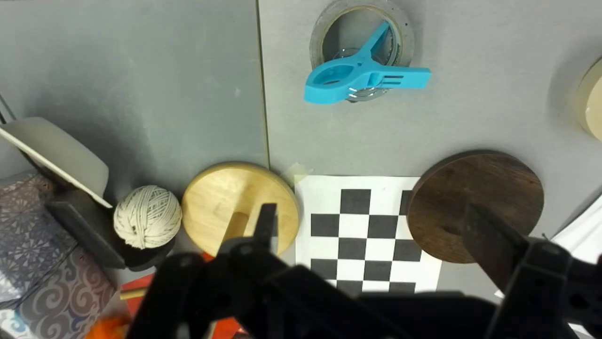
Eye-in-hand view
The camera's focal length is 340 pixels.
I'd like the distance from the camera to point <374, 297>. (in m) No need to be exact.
0.10
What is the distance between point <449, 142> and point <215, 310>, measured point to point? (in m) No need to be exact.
0.38
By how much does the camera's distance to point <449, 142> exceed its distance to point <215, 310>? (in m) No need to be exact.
0.31
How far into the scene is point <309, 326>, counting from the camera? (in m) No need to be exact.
0.08
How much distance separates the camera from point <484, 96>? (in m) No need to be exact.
0.40
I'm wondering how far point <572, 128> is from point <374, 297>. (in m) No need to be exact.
0.44
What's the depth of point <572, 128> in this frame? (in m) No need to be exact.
0.41
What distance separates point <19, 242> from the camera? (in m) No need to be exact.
0.40
